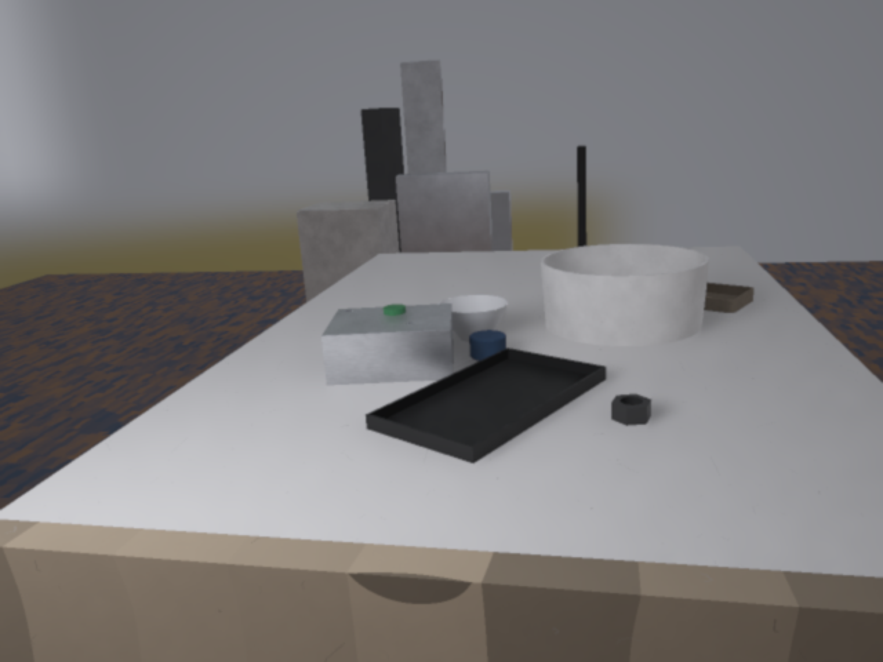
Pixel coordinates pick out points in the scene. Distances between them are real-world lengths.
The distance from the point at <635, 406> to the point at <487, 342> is 22.4 cm.
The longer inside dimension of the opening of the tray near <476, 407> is 22.2 cm.
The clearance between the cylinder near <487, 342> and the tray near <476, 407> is 0.6 cm.
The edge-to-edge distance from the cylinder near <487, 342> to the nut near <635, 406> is 19.1 cm.
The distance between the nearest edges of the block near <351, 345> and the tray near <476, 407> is 1.3 cm.
